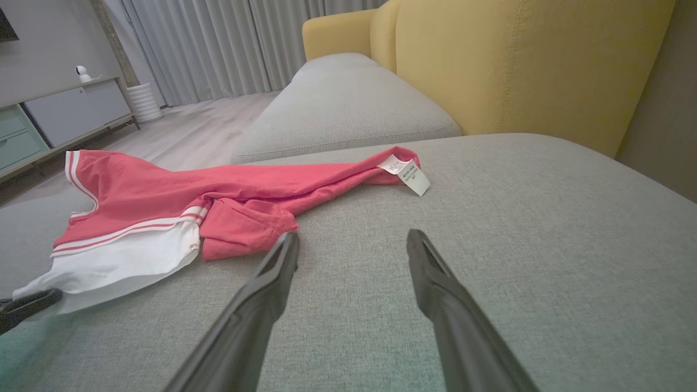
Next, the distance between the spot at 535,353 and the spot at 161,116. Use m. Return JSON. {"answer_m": 3.77}
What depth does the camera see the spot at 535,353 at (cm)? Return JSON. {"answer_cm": 15}
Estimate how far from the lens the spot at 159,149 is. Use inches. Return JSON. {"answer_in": 76}
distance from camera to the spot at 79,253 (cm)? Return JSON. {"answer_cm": 26}
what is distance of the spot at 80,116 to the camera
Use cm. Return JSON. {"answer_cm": 198}
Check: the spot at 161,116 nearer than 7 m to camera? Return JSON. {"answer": true}
